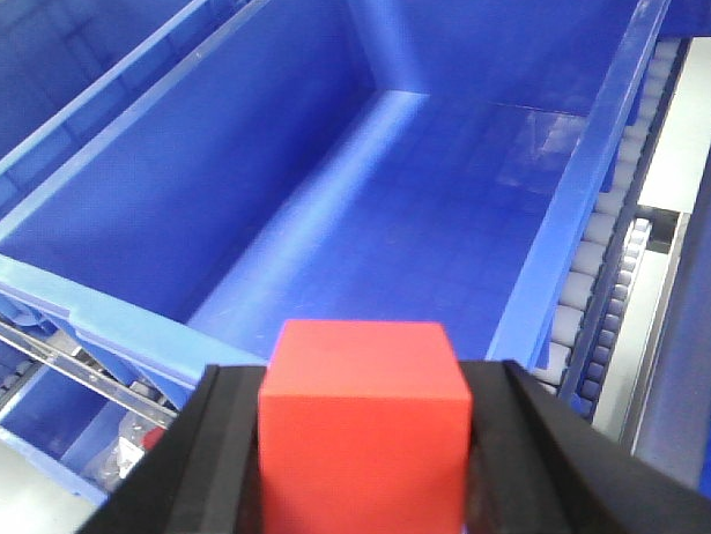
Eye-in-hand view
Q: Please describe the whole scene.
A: A red block is held between dark gripper fingers at the bottom of the view. Behind it is an open blue bin with nothing inside, with more blue plastic around it. Rails with pale rollers run beside the bin, and a light surface shows at the edges.
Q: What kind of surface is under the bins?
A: Metal tracks with rollers
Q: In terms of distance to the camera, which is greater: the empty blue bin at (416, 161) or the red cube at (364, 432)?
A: the empty blue bin
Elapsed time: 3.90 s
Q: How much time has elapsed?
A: 3.90 s
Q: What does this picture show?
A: A black gripper holds a bright red block in front of an empty blue plastic bin.
